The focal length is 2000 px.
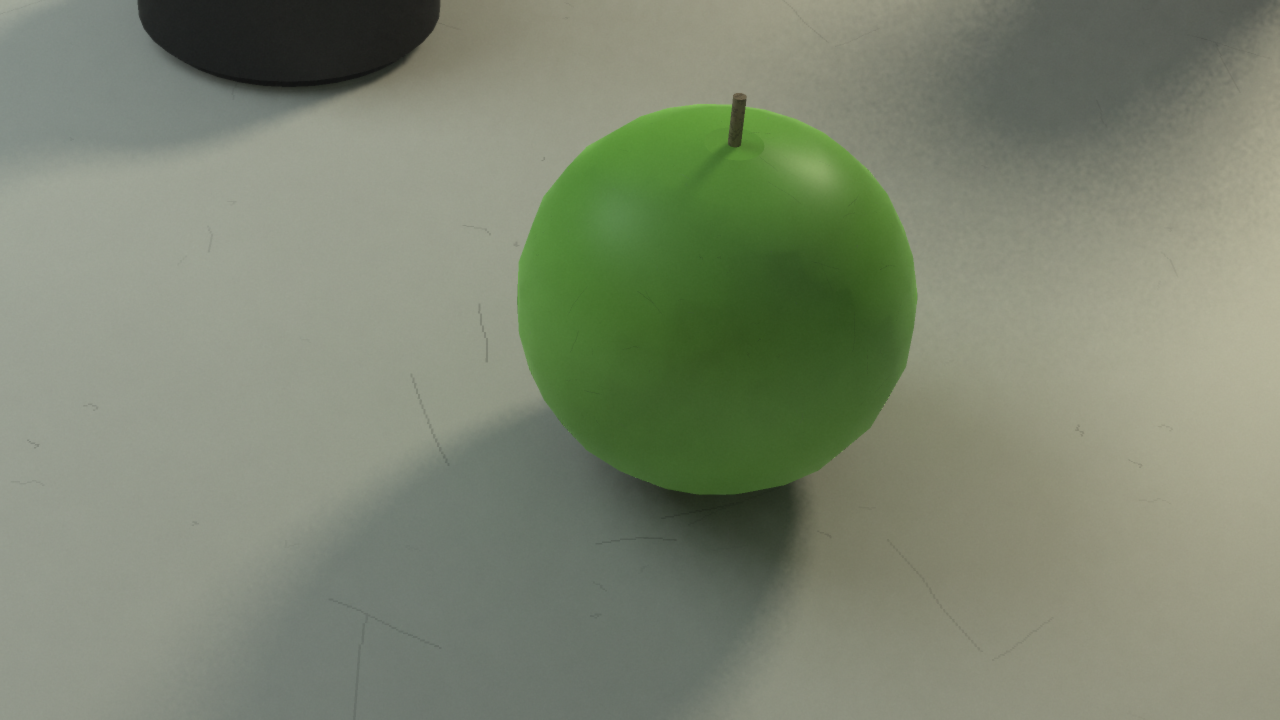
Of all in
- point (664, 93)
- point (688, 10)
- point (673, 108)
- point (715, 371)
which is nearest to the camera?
point (715, 371)

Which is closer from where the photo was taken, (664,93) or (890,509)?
(890,509)

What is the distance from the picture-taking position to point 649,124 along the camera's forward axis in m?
0.380

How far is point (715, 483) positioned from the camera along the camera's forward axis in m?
0.377

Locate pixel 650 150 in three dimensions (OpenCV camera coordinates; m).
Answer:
(0.002, -0.039, 0.371)

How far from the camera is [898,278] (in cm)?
37.4

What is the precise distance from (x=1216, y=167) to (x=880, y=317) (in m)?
0.183

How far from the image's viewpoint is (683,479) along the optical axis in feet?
1.238

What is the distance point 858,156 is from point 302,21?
143 millimetres

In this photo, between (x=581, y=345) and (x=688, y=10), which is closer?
(x=581, y=345)

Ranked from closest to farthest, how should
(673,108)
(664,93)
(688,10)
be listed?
(673,108)
(664,93)
(688,10)

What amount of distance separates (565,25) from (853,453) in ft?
0.602

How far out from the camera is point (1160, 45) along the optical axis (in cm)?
56.2

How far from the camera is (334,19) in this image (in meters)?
0.499

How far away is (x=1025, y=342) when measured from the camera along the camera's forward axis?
1.474 ft

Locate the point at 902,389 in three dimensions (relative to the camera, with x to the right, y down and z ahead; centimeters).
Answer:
(5.7, 0.6, 43.3)

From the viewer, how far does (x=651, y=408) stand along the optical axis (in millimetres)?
363

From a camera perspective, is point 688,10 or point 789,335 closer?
point 789,335

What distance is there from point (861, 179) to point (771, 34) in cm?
18.3

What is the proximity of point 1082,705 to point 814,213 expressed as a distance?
0.102 m

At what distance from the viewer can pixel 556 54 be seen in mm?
534

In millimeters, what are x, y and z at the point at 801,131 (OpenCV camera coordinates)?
(31, -43, 380)

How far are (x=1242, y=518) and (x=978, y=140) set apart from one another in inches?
5.65
